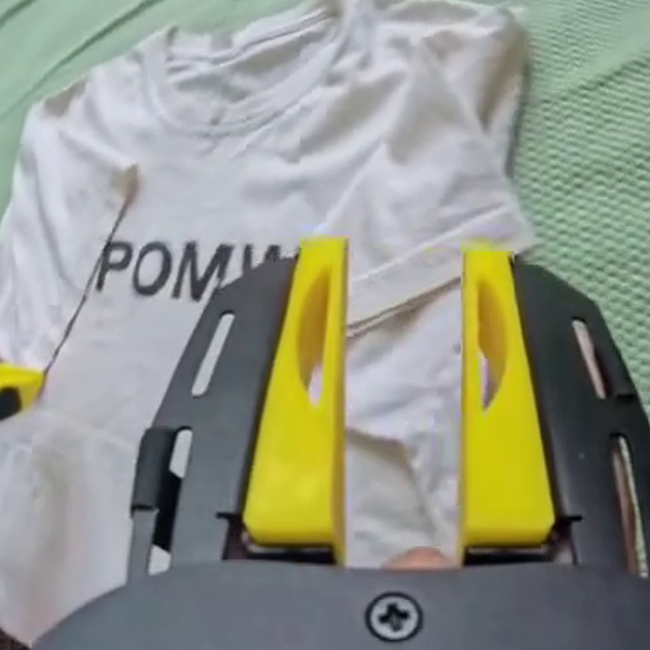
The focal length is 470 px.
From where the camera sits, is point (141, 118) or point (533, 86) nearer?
point (533, 86)

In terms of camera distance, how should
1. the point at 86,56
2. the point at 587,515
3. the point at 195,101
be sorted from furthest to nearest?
the point at 86,56
the point at 195,101
the point at 587,515

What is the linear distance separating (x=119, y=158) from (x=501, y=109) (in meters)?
0.30

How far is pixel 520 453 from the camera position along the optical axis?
0.07 m

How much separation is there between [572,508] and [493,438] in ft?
0.06

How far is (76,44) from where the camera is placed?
0.46m

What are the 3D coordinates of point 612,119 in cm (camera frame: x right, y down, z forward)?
(16.2, -11.6, 21.7)

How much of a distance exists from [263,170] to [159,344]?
136mm

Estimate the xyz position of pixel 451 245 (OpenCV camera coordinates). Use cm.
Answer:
(6.6, -4.2, 23.8)

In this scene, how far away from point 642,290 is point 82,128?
18.63 inches

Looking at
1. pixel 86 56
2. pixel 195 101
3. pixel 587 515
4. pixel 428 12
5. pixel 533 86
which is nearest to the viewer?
pixel 587 515

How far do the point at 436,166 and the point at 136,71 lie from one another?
315mm

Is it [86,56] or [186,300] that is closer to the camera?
[186,300]

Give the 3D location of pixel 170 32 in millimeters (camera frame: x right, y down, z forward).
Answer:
(-154, -261, 373)

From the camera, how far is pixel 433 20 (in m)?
0.28

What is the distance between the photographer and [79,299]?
1.169ft

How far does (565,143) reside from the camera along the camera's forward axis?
0.743 ft

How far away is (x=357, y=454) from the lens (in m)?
0.24

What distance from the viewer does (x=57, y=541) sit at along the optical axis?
13.21 inches

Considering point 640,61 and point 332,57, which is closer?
point 640,61

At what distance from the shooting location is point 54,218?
0.38 metres

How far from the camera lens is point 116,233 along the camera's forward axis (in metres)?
0.35

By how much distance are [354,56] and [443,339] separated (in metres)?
0.21
